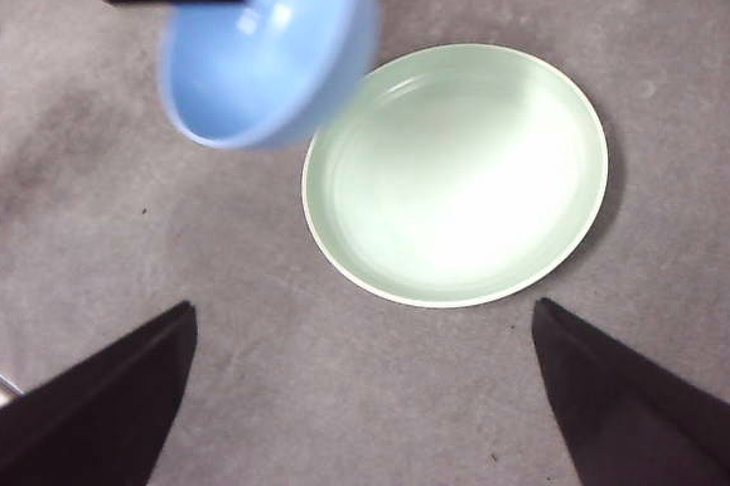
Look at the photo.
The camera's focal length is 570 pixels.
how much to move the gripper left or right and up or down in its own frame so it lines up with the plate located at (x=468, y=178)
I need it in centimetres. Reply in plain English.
Shift 7.1 centimetres to the right and 6.6 centimetres down.

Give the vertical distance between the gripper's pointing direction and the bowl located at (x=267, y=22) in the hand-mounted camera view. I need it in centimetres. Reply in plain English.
A correction of 3.5 centimetres up.

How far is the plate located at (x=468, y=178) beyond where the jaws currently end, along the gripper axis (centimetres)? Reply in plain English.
25.9 centimetres from the fingertips.

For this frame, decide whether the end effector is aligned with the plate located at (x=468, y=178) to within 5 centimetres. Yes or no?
No.

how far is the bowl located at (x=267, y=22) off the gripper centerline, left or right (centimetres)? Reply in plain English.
That's 6.3 centimetres to the left.

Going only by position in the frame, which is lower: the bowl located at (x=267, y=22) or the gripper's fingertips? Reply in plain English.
The gripper's fingertips are lower in the frame.

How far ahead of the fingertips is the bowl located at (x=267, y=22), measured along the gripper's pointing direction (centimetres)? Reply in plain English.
About 28.1 centimetres along the axis.

